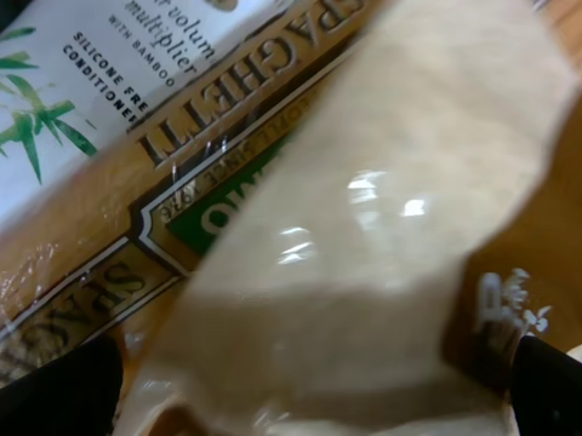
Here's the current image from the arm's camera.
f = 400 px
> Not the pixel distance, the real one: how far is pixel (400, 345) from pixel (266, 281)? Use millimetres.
35 millimetres.
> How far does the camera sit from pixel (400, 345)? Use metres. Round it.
0.09 metres.
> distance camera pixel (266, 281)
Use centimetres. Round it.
9 centimetres.
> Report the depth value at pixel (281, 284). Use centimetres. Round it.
9 centimetres.
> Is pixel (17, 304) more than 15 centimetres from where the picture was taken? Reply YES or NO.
NO.
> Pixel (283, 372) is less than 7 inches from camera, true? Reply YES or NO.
YES.
